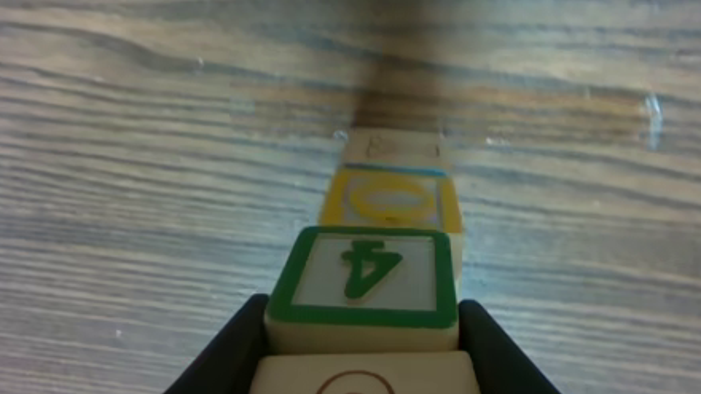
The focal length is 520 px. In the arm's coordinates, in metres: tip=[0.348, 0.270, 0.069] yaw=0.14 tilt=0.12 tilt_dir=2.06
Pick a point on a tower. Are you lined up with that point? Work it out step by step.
Tower: pixel (389, 197)
Where the gripper would land: (391, 172)
Error right in the picture ≈ 0.000 m
Error up in the picture ≈ 0.008 m (as if seen from straight overhead; perspective puts the point's pixel below the landing spot)
Picture right, in the arm's axes = (cos(yaw), sin(yaw)) = (cos(0.14), sin(0.14)) = (0.990, 0.140)
Picture up, in the arm's axes = (-sin(yaw), cos(yaw)) = (-0.140, 0.990)
Move = error right × picture right + error up × picture up = 0.000 × (0.990, 0.140) + 0.008 × (-0.140, 0.990) = (-0.001, 0.008) m
New position = tip + move = (0.348, 0.270) + (-0.001, 0.008) = (0.347, 0.278) m
Distance to move = √((-0.001)² + 0.008²) = 0.008 m
Lined up (within 0.02 m)? 0.008 < 0.02, so yes
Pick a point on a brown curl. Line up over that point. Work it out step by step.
Brown curl: pixel (360, 391)
Where the gripper would land: (391, 172)
Error right in the picture ≈ -0.001 m
Error up in the picture ≈ 0.007 m (as if seen from straight overhead; perspective puts the point's pixel below the landing spot)
Picture right, in the arm's axes = (cos(yaw), sin(yaw)) = (cos(0.14), sin(0.14)) = (0.990, 0.140)
Picture up, in the arm's axes = (-sin(yaw), cos(yaw)) = (-0.140, 0.990)
Move = error right × picture right + error up × picture up = -0.001 × (0.990, 0.140) + 0.007 × (-0.140, 0.990) = (-0.002, 0.007) m
New position = tip + move = (0.348, 0.270) + (-0.002, 0.007) = (0.346, 0.277) m
Distance to move = √((-0.002)² + 0.007²) = 0.007 m
Lined up already (within 0.02 m)? 0.007 < 0.02, so yes
